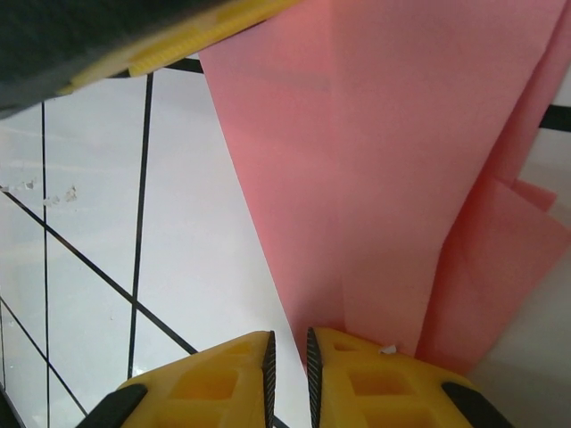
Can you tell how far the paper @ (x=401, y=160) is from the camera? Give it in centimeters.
Depth: 7.4 centimeters.
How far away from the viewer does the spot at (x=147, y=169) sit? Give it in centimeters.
The camera is 13.5 centimeters from the spot at (x=147, y=169).
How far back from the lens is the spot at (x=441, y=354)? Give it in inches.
3.0 inches.
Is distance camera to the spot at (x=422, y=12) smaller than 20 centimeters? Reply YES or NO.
YES
